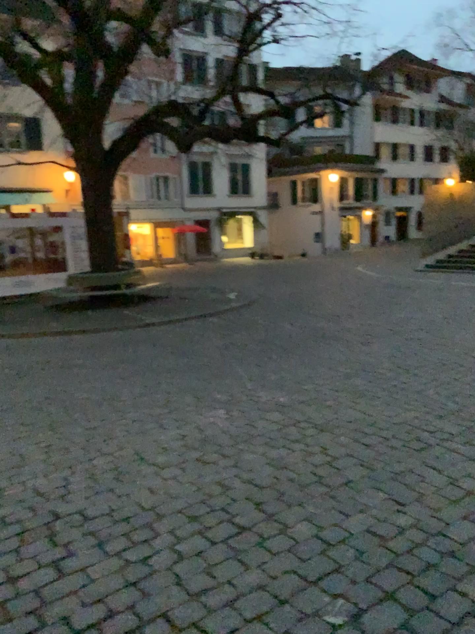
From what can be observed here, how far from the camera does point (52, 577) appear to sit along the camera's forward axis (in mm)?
2236

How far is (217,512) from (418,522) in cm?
96

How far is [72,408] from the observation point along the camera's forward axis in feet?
15.0

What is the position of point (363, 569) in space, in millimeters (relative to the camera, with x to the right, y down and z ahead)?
(517, 1053, 2148)

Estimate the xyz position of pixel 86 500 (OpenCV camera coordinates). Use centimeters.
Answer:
(-82, 104, 288)

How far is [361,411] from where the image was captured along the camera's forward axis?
4.08 meters

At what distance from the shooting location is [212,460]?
10.8 feet

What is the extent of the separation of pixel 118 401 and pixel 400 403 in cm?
242

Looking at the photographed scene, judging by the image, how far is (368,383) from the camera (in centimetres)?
480

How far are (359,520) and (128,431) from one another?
6.53 ft

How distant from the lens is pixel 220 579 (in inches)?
84.4

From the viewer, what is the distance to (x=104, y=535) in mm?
2523

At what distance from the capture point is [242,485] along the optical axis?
2938 millimetres

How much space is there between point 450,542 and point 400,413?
170cm

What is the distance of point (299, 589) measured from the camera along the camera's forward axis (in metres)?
2.06

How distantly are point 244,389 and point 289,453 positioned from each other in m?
1.60

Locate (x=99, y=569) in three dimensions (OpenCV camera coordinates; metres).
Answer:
(-0.59, 1.11, 2.26)
